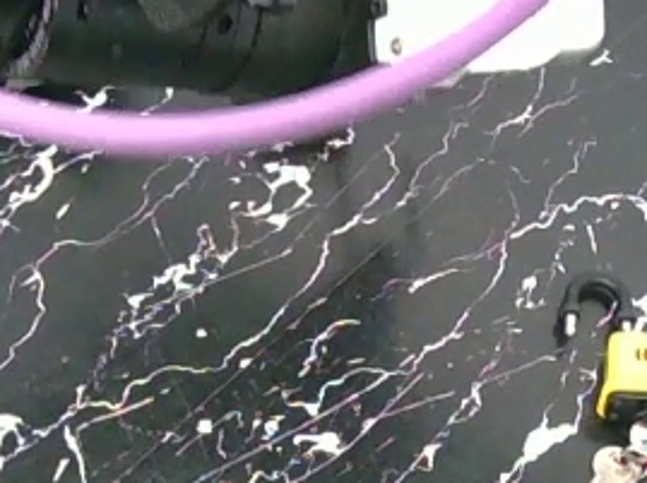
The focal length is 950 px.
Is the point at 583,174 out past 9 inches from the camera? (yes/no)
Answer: Yes.
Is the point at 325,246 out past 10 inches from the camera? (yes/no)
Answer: Yes.
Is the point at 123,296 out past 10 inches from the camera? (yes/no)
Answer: Yes.
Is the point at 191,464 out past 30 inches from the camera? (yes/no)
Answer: No.
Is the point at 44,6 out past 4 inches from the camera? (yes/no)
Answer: Yes.
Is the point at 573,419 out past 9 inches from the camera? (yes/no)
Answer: Yes.
